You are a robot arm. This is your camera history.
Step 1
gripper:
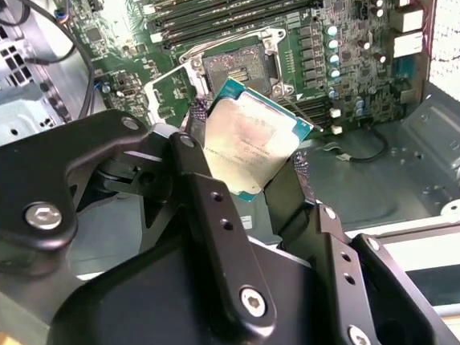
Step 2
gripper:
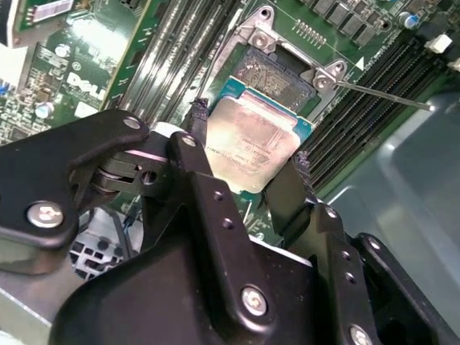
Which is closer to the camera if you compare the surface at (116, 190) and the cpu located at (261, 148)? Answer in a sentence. The surface at (116, 190) is closer.
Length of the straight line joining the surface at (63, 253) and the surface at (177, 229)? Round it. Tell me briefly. 0.03 meters or so.
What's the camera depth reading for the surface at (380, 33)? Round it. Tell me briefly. 0.18 meters.
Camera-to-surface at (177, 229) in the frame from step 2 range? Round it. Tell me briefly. Depth: 0.09 meters.
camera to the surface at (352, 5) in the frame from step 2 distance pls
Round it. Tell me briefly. Depth: 0.17 meters.
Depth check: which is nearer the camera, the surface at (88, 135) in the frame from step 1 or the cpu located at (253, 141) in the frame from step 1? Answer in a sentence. The surface at (88, 135) in the frame from step 1 is nearer the lens.
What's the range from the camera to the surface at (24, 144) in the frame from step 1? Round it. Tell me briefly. Approximately 0.07 meters.
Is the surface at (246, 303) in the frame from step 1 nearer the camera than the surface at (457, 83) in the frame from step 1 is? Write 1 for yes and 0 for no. 1
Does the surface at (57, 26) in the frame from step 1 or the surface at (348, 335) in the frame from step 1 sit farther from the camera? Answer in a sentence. The surface at (57, 26) in the frame from step 1, it's more distant.
